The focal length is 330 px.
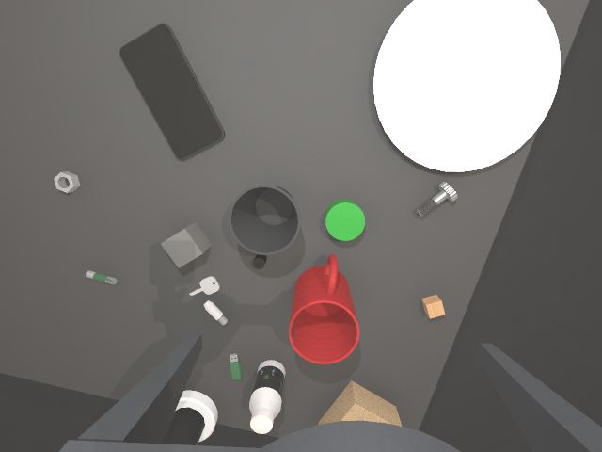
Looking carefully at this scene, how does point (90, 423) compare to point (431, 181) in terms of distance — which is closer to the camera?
point (431, 181)

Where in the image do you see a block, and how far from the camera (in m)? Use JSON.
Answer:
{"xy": [433, 306], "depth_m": 0.474}

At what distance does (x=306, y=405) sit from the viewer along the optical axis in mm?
549

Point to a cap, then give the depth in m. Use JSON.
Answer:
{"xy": [260, 261], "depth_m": 0.469}

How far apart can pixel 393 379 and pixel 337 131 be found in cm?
39.9

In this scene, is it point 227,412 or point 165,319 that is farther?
point 227,412

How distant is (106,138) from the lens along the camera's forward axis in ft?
1.510

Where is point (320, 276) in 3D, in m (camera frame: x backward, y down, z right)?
(-0.451, 0.069, 0.027)

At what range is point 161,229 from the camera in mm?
488

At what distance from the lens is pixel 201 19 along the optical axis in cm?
42.0

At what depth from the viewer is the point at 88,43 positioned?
0.432m

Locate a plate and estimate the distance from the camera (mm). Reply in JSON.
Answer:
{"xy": [466, 80], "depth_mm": 420}

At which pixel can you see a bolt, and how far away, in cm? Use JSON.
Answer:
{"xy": [439, 198], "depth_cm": 44.0}

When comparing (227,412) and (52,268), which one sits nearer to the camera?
(52,268)

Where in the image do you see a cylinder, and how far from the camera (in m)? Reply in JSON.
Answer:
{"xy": [344, 219], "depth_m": 0.440}

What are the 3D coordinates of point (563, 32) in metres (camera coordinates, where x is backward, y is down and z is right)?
(-0.407, -0.240, 0.327)

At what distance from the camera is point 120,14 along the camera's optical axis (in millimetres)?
423

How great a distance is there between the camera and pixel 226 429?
139.7 cm

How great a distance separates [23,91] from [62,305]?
0.321m

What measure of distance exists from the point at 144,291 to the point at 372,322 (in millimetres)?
359

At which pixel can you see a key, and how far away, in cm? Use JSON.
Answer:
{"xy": [208, 286], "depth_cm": 50.3}

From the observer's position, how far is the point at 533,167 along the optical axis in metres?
1.097

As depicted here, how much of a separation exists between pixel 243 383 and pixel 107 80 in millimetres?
498
